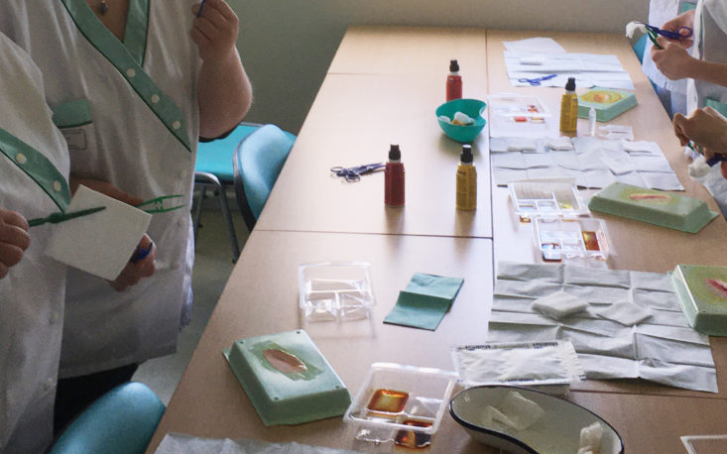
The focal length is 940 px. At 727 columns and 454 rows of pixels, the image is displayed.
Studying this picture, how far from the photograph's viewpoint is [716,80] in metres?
2.35

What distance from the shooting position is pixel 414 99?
3104 mm

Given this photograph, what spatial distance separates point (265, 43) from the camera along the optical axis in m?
4.19

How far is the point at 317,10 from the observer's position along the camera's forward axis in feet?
13.6

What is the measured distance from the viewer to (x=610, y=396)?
1.49 meters

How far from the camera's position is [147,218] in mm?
1517

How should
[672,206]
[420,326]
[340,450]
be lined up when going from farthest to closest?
[672,206]
[420,326]
[340,450]

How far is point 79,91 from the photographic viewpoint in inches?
70.5

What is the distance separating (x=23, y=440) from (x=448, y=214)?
1.06 metres

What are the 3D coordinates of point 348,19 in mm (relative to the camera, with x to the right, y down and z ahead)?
(-65, -916, 4151)

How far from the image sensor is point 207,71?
1.94 m

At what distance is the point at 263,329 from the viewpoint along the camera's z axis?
1.69m

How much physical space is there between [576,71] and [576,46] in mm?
468

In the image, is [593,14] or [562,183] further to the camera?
[593,14]

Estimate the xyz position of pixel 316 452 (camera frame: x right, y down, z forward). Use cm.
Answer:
(-7, 32, 135)

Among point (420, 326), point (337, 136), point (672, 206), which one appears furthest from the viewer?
point (337, 136)

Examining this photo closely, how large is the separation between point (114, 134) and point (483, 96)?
5.11 feet

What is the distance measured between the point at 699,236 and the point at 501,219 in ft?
1.42

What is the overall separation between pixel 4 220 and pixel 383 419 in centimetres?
62

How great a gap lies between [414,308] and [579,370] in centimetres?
36

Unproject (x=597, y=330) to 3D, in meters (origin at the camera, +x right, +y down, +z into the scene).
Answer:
(0.41, 0.18, 1.67)

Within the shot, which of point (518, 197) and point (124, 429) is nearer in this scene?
point (124, 429)

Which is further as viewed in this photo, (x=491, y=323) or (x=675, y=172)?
(x=675, y=172)
